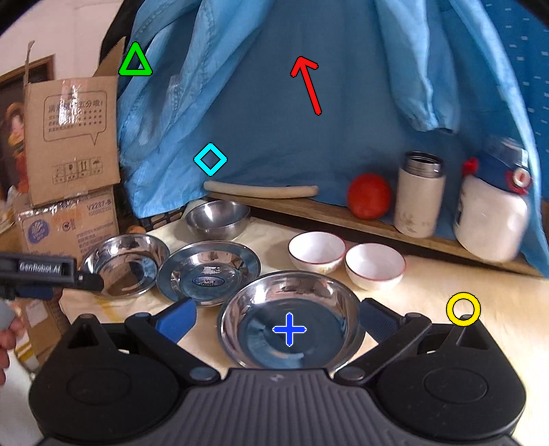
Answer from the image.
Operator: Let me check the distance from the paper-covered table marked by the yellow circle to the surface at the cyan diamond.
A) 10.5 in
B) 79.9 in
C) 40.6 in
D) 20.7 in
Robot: D) 20.7 in
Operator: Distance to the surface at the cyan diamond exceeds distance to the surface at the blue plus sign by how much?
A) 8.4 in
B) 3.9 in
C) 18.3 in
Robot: A) 8.4 in
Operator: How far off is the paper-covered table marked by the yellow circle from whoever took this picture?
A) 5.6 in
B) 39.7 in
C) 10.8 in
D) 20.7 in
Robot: C) 10.8 in
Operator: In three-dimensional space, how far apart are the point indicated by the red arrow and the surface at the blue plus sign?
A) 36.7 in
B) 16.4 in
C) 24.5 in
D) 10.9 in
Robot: B) 16.4 in
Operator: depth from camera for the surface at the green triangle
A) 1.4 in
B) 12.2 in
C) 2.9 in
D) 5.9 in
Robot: B) 12.2 in
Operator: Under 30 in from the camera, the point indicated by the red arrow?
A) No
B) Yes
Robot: B) Yes
